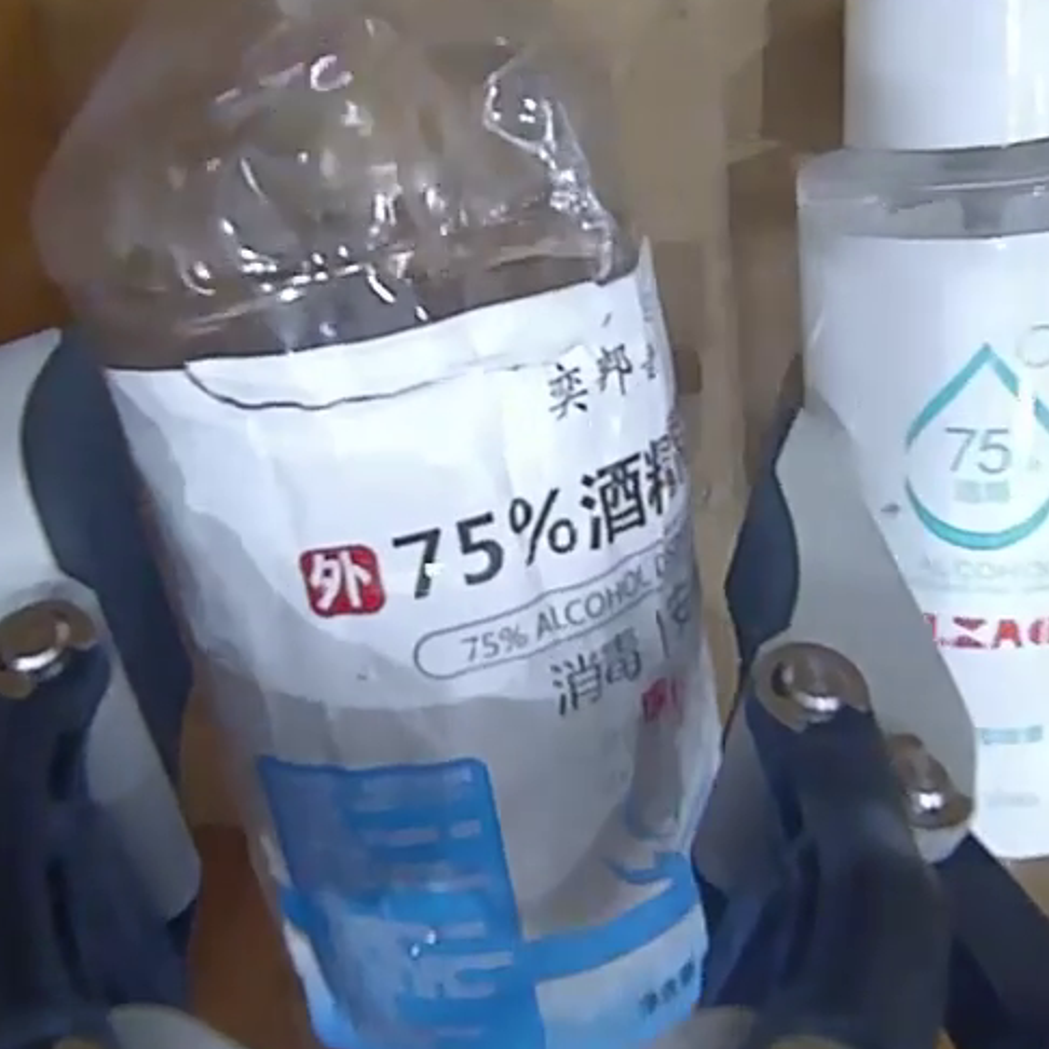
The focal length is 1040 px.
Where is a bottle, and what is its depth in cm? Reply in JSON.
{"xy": [335, 229], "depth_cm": 9.2}
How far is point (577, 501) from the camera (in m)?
0.103
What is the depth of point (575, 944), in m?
0.115
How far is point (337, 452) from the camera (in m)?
0.098
